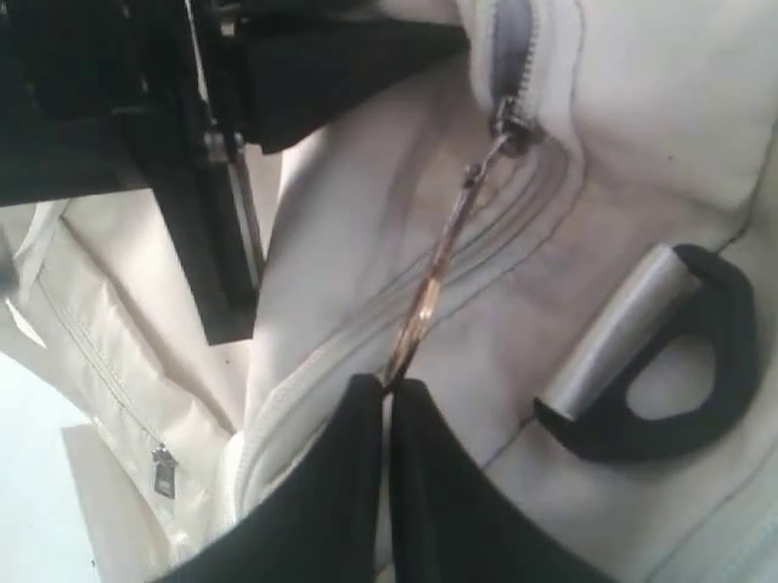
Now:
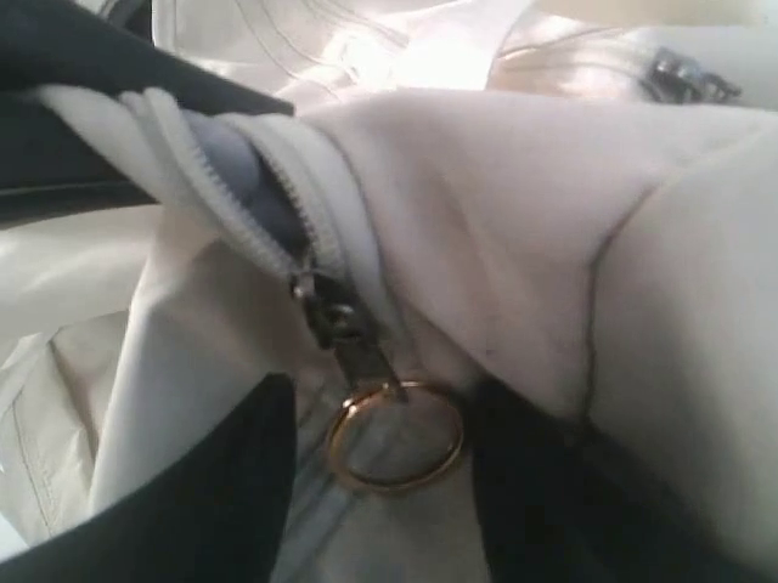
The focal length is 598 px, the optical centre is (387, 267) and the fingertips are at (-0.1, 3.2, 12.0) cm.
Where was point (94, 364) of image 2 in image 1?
[106, 227]
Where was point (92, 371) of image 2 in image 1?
[105, 232]
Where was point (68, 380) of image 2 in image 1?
[85, 244]
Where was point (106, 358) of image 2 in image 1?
[116, 220]
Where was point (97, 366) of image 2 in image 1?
[109, 227]
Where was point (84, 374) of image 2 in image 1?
[99, 237]
